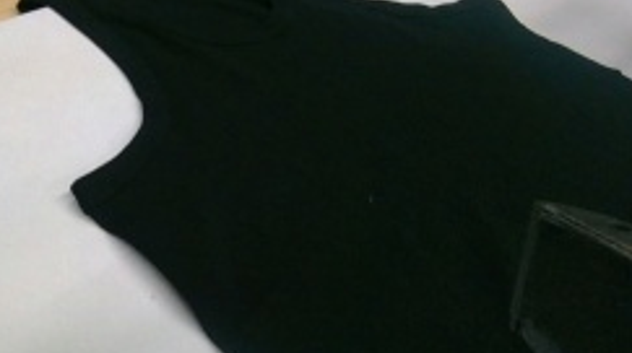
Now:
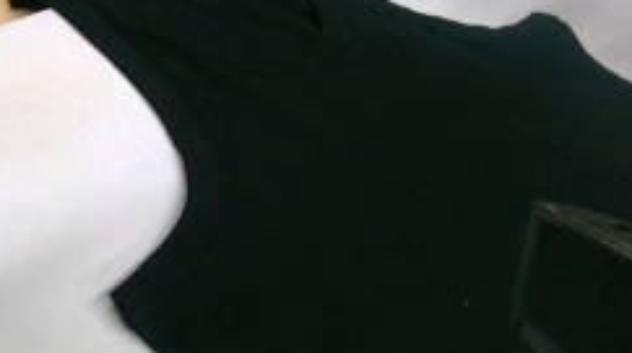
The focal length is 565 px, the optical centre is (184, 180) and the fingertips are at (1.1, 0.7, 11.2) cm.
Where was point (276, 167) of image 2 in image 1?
[220, 108]
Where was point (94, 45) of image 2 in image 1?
[80, 29]
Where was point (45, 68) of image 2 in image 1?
[38, 46]
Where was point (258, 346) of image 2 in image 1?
[190, 224]
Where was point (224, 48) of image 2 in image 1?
[188, 28]
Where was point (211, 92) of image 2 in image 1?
[172, 58]
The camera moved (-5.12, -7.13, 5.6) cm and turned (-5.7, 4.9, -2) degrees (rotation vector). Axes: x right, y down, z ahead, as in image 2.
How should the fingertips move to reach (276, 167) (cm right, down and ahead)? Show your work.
Same point in image 1: (220, 108)
Lens distortion: small
Corrected for the turn = (220, 108) rotated by (5.7, -4.9, 2) degrees = (175, 51)
Disparity in y = 51 − 167 = -116 px
Pixels from centre = 51 − 180 = -129 px
Depth = (focal length × move down − pixels from centre × move ahead) / disparity = (565 × (-7.13) − (-129) × 5.6) / (-116) = (-4028.45 − (-722.4)) / (-116) = -3306.05 / (-116) = 28.5 cm
Right of the camera = (x − centre x) × depth / focal length = (276 − 184) × 28.5 / 565 = 4.6 cm
Down from the camera = (y − centre y) × depth / focal length = (167 − 180) × 28.5 / 565 = -0.7 cm
From the fingertips = (right, down, depth) − fingertips = (4.6, -0.7, 28.5) − (1.1, 0.7, 11.2) = (3.5, -1.4, 17.3) cm
Between the fingers? no
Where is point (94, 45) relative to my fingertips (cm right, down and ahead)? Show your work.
Same point in image 1: (80, 29)
Lens distortion: small
Corrected for the turn = (80, 29) rotated by (5.7, -4.9, 2) degrees = (31, -41)
Disparity in y = -41 − 45 = -86 px
Pixels from centre = -41 − 180 = -221 px
Depth = (focal length × move down − pixels from centre × move ahead) / disparity = (565 × (-7.13) − (-221) × 5.6) / (-86) = (-4028.45 − (-1237.6)) / (-86) = -2790.85 / (-86) = 32.5 cm
Right of the camera = (x − centre x) × depth / focal length = (94 − 184) × 32.5 / 565 = -5.2 cm
Down from the camera = (y − centre y) × depth / focal length = (45 − 180) × 32.5 / 565 = -7.8 cm
From the fingertips = (right, down, depth) − fingertips = (-5.2, -7.8, 32.5) − (1.1, 0.7, 11.2) = (-6.3, -8.5, 21.3) cm
Between the fingers? no
